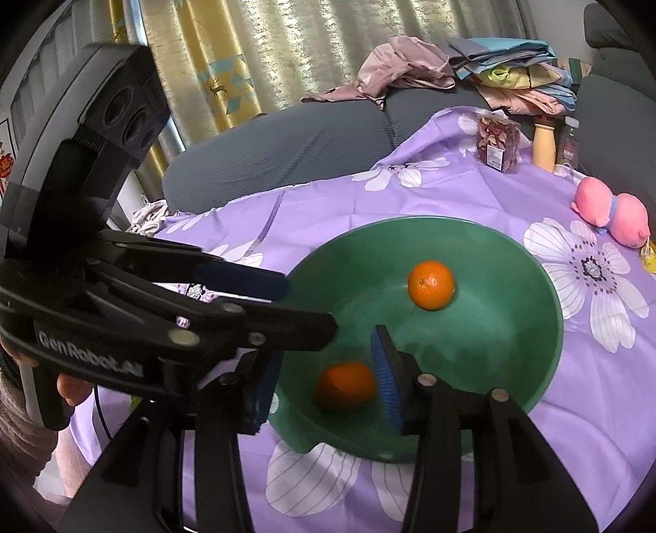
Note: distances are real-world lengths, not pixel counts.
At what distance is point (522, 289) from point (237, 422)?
20.1 centimetres

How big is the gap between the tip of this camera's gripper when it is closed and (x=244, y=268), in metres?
0.063

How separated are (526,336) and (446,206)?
23.5 centimetres

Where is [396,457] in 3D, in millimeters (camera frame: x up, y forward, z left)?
(-80, 82, -28)

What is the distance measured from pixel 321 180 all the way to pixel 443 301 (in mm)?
470

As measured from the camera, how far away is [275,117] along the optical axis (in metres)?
0.611

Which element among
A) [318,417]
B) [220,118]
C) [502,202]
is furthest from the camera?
[220,118]

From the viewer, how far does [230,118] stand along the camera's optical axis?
2.963 ft

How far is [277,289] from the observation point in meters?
0.153

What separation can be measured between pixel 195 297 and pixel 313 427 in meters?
0.301

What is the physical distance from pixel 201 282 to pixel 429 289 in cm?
18.2

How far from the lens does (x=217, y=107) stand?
34.45 inches

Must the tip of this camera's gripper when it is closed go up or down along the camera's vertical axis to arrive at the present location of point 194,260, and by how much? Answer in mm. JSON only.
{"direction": "up", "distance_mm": 41}

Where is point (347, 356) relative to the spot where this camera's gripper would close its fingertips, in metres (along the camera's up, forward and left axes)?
(-0.041, 0.084, -0.014)

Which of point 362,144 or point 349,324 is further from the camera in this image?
point 362,144

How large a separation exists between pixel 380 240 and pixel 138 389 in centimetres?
22.7

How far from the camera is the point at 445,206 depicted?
12.84 inches

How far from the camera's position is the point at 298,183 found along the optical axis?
0.644m

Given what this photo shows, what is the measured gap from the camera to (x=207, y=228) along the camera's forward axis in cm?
53.0

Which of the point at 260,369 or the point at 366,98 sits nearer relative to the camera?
the point at 260,369

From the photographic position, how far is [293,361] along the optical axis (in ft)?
0.589

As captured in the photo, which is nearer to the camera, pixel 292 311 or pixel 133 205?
pixel 292 311

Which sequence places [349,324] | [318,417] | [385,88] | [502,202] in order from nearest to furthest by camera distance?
[318,417], [349,324], [502,202], [385,88]

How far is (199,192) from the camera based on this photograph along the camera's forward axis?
2.299ft

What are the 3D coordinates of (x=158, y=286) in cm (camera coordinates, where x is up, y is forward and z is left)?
(-0.6, 6.9, 5.7)

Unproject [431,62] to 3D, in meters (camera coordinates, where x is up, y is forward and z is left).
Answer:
(0.481, 0.405, -0.240)

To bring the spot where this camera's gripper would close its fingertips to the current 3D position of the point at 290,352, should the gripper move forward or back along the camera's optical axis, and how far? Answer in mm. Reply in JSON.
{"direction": "forward", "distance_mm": 51}
